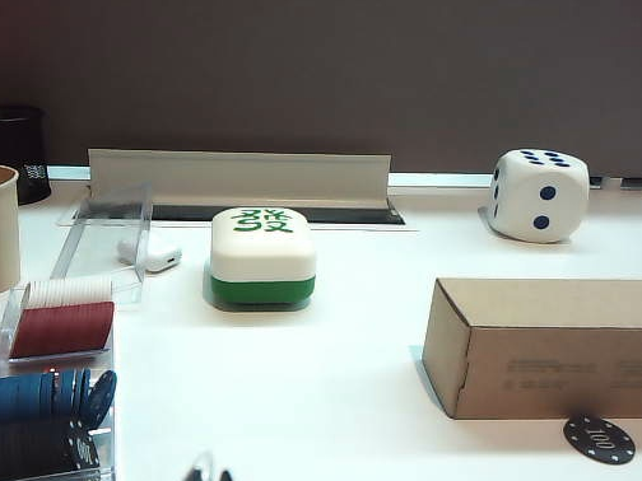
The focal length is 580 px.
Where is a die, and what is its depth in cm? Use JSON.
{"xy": [538, 196], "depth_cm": 58.8}
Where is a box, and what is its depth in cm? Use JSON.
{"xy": [515, 349], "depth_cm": 33.9}
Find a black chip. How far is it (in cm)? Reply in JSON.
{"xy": [598, 438], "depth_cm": 34.6}
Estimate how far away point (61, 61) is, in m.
0.679
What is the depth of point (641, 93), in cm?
70.8
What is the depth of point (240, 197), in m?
0.713
